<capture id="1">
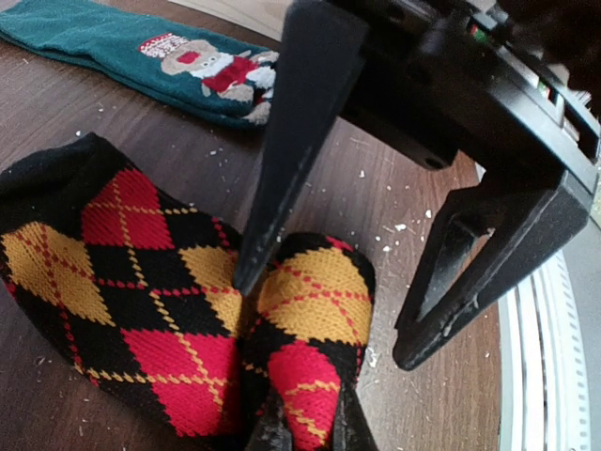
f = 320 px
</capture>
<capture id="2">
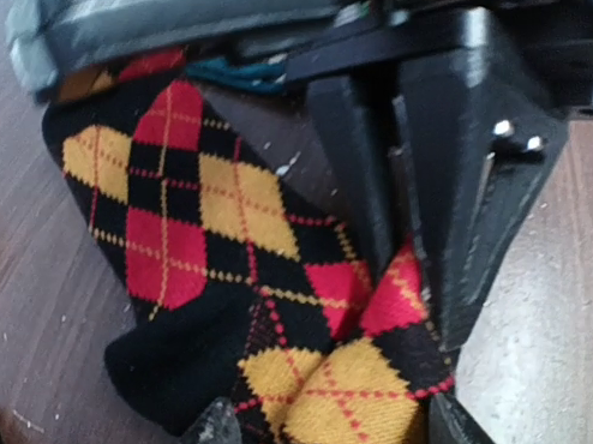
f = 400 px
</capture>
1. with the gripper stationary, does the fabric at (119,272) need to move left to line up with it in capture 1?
no
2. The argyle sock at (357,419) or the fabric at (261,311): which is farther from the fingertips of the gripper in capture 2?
fabric
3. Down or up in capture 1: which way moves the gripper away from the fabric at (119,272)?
down
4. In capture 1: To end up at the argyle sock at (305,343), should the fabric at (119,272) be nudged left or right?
right
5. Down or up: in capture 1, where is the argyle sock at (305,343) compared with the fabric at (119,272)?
down
